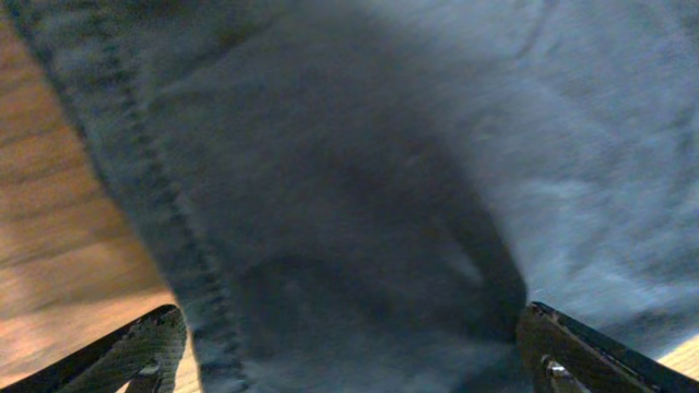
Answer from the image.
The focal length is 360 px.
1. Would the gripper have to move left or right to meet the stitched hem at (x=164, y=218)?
left
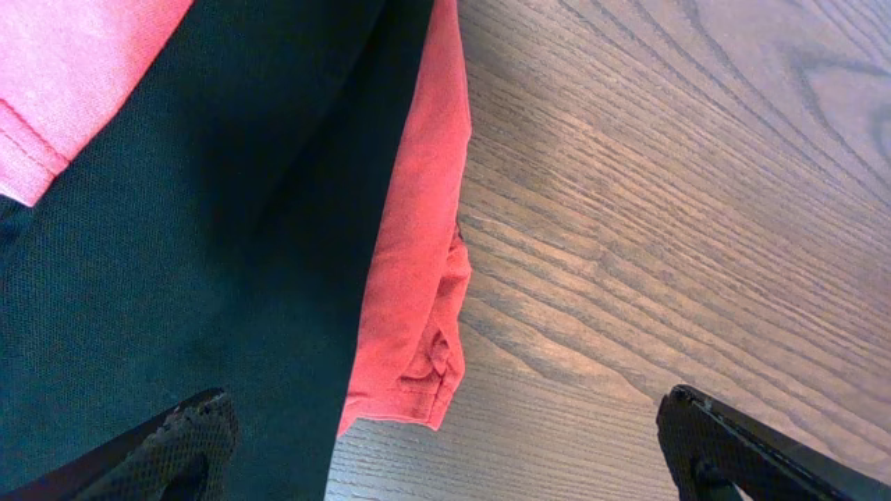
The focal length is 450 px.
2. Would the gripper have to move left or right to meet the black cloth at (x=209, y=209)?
left
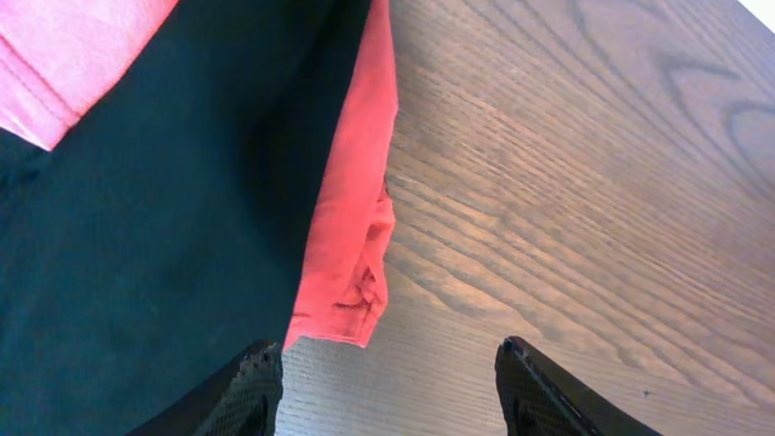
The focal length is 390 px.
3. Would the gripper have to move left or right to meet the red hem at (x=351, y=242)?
left
